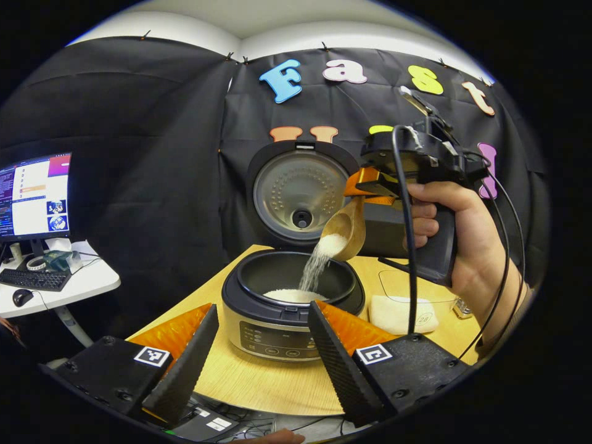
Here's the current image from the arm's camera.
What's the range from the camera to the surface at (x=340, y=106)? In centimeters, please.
~74.0 cm
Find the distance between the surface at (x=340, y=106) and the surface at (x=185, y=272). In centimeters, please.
~117.2 cm
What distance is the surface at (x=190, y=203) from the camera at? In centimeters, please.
~80.4 cm
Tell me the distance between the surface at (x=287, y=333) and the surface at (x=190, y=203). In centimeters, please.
~81.2 cm
